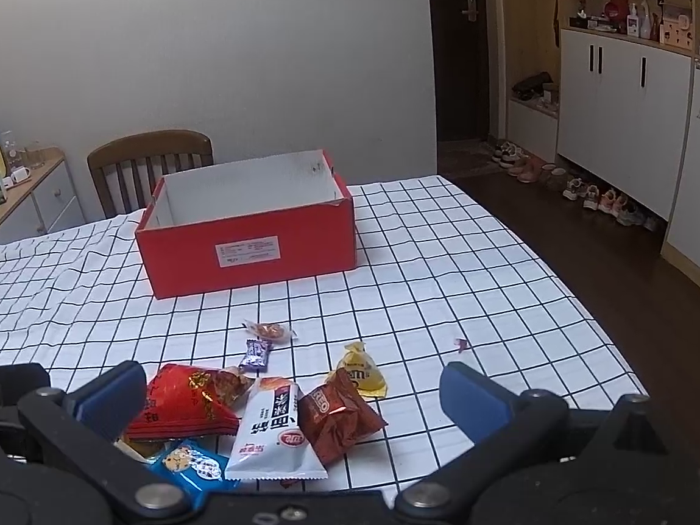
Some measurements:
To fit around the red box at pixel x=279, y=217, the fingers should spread 10.8 inches.
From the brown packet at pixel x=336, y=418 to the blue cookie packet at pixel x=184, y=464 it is 5.0 inches.
